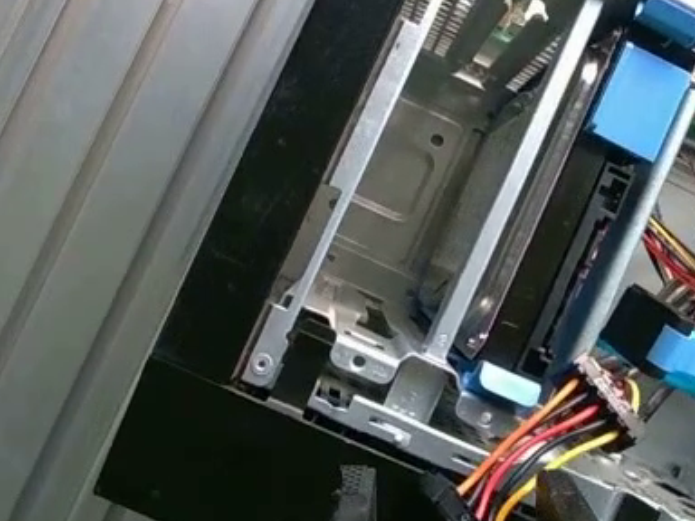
### How long would a straight line from the metal drive cage near x=422, y=234 to the disk near x=618, y=189 be? Reply in plain English.
The disk near x=618, y=189 lies at a distance from the metal drive cage near x=422, y=234 of about 15.7 centimeters.

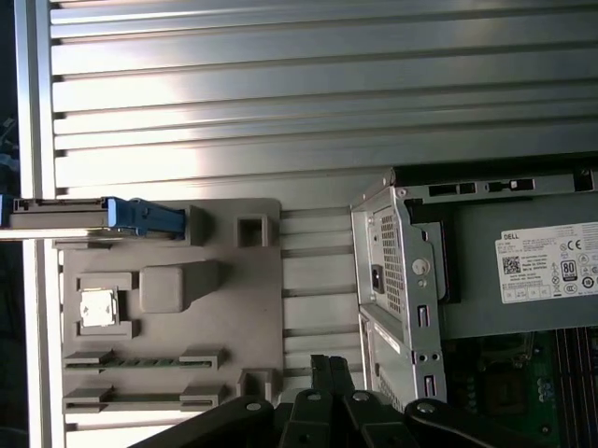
### How long would a straight line from the grey fixture plate near x=252, y=299 to the disk near x=65, y=216 be? Reply in plain English.
The disk near x=65, y=216 lies at a distance from the grey fixture plate near x=252, y=299 of about 19.0 centimeters.

